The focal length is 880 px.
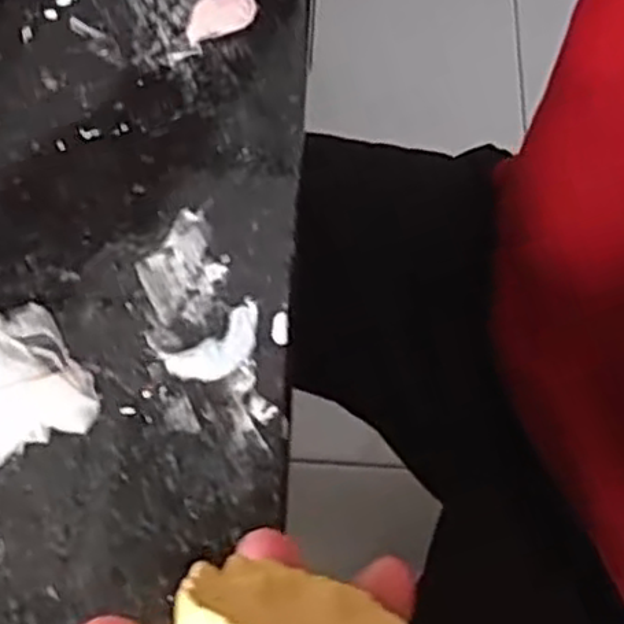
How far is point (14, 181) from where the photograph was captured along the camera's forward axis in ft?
0.724

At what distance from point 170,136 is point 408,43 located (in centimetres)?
116.7

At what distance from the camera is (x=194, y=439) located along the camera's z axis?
0.640ft

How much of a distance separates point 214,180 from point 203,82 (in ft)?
0.102

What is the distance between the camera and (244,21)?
244 mm

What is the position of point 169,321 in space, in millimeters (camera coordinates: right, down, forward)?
(-34, 2, 207)

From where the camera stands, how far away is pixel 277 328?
0.207m

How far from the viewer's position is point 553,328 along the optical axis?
0.439 meters

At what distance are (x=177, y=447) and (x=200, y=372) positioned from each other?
0.059 feet

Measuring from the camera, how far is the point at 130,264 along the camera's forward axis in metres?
0.212

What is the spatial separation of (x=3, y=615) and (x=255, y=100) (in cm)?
13.8

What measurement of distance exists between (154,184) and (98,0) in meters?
0.065

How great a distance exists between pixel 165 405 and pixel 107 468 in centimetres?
1.8

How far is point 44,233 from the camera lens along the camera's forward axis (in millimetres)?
215

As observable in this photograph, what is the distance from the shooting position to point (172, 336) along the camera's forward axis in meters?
0.205

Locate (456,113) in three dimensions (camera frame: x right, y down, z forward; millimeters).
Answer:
(222, -310, 1369)

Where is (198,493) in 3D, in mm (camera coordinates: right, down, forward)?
(-25, 39, 191)

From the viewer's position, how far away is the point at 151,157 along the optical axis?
0.740 ft
